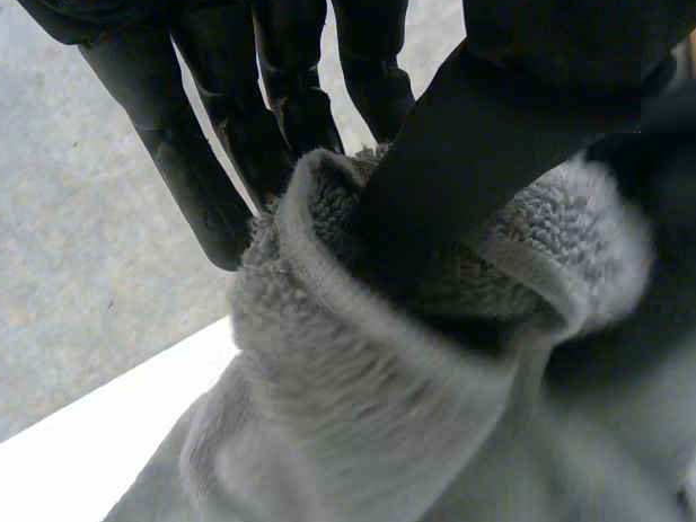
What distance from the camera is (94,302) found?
0.634m

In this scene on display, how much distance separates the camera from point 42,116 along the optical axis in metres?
0.583

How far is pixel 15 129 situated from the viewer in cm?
57.3

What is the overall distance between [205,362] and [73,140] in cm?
35.0

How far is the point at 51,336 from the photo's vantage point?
617 millimetres

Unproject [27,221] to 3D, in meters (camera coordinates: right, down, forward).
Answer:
(-0.427, -0.053, 0.590)

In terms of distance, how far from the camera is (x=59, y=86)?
58.6 centimetres

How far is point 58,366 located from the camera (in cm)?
62.5

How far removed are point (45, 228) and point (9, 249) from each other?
50 mm

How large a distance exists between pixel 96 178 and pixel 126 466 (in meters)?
0.385

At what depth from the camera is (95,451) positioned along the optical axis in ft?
1.635

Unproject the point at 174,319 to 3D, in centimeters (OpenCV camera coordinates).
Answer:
(-26.7, 9.0, 68.2)

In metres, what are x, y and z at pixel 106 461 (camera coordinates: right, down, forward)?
(-0.259, 0.216, 0.473)

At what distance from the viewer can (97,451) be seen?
49.7 cm

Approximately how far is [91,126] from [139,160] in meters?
0.071

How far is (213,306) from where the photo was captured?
70.5cm

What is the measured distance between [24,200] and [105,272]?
0.444 ft

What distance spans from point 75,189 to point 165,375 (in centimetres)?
28.4
